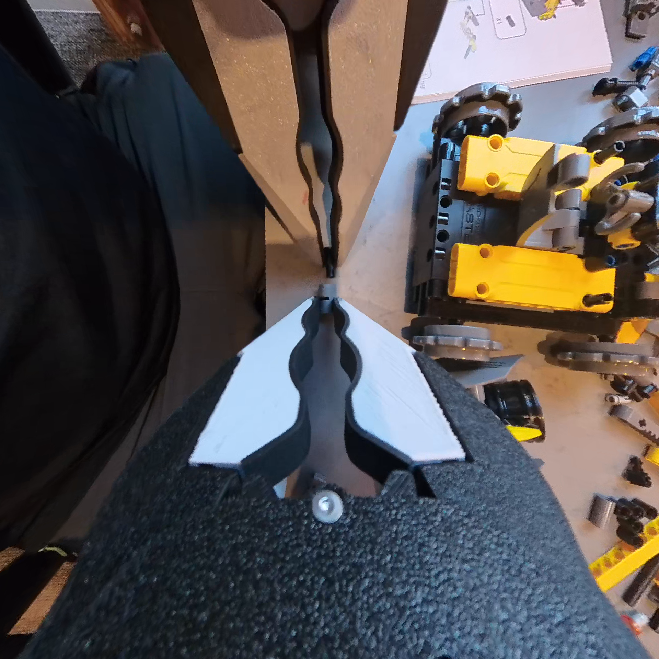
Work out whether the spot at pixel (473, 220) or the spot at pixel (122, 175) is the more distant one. spot at pixel (122, 175)
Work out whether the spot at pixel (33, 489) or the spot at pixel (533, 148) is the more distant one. spot at pixel (33, 489)
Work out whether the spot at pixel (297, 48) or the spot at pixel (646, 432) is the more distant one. spot at pixel (646, 432)
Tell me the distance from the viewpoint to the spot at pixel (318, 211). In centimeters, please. 15.8
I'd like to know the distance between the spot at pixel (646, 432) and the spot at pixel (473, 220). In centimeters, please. 15.8
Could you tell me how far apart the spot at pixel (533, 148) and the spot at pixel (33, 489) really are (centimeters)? 35.3
